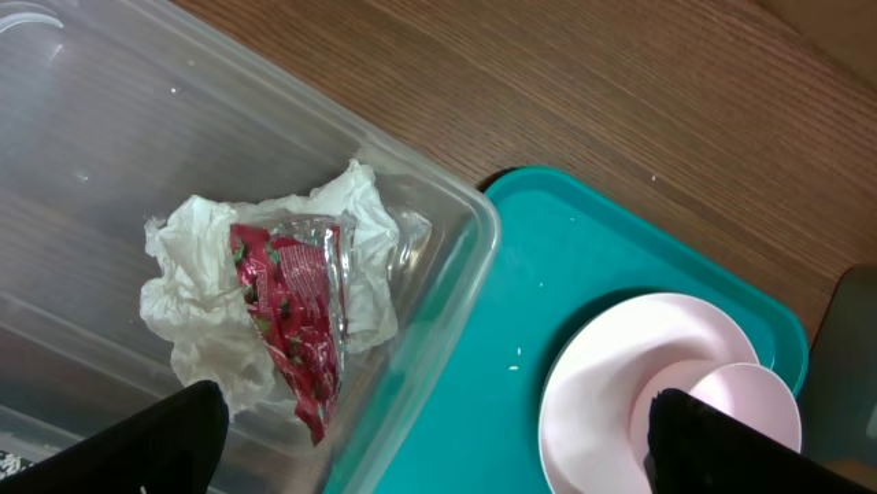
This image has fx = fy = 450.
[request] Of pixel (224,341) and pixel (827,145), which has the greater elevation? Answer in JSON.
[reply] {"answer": "pixel (224,341)"}
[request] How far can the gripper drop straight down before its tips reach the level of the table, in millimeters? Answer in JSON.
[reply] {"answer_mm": 214}
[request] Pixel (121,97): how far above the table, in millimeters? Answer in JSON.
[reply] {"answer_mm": 0}
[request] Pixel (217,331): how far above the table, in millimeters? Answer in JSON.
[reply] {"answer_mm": 31}
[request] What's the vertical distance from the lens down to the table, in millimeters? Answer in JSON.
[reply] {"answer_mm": 307}
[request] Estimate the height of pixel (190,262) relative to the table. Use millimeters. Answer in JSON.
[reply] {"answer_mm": 44}
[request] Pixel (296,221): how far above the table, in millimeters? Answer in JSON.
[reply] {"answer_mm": 48}
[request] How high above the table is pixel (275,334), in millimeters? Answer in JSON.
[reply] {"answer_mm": 48}
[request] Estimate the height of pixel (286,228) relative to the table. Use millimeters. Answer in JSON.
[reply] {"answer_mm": 53}
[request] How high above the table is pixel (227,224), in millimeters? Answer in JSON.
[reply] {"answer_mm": 46}
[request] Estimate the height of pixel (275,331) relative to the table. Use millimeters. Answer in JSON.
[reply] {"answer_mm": 48}
